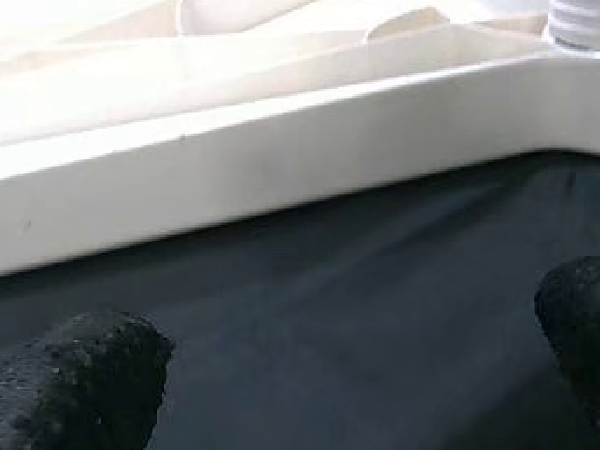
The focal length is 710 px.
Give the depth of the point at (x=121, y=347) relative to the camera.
About 8.6 cm.
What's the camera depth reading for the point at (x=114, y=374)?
About 8.2 cm.
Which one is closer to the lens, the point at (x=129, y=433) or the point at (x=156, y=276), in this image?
The point at (x=129, y=433).
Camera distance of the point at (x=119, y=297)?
About 22.3 cm.
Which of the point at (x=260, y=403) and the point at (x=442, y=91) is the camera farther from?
The point at (x=442, y=91).
